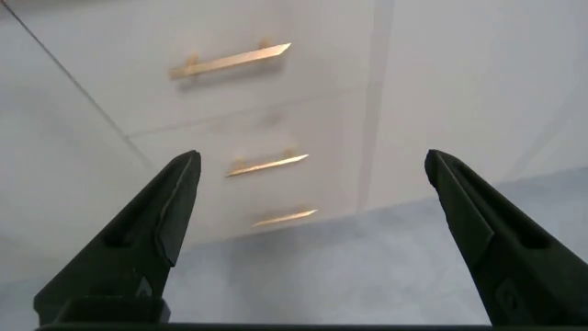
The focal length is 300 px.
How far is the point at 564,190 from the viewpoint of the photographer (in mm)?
917

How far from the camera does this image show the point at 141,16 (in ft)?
1.041

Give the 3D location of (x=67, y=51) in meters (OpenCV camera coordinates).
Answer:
(-0.252, -0.130, 0.333)

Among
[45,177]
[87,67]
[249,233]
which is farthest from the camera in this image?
[249,233]

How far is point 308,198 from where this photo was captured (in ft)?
2.180

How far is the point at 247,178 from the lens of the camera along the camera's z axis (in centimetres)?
57.7

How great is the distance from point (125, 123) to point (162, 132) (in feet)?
0.164

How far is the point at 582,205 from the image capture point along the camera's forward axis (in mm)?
883

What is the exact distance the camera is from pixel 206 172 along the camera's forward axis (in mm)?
544

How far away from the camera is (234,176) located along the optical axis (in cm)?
56.6

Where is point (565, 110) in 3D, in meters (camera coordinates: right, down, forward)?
(0.556, -0.115, 0.606)

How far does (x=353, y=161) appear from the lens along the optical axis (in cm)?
58.9

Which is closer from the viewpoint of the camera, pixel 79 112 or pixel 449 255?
pixel 79 112

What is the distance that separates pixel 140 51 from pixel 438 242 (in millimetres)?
869

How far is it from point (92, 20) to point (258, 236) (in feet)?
1.929

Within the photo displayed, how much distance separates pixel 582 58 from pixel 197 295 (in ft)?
3.409

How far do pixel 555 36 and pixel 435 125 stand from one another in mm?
206

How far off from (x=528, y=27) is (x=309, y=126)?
1.129 feet

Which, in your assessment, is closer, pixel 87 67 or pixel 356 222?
pixel 87 67

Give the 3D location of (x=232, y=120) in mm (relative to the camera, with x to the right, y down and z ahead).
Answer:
(-91, -71, 461)

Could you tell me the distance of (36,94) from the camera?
0.367 m

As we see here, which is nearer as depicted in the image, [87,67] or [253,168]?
[87,67]

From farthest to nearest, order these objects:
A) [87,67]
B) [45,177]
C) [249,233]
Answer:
[249,233] → [45,177] → [87,67]
